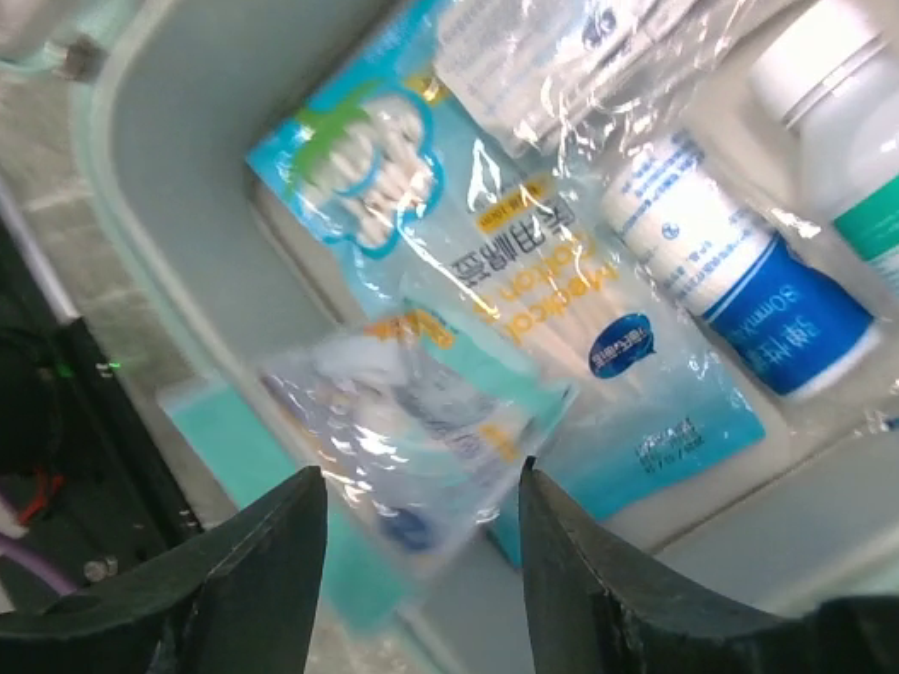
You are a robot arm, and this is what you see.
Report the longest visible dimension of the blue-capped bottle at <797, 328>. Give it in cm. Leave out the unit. 8.1
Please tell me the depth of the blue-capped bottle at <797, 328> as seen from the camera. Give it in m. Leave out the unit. 0.177
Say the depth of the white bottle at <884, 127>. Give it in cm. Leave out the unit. 15.6
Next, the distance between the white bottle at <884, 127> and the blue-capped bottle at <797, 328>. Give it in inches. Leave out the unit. 2.0
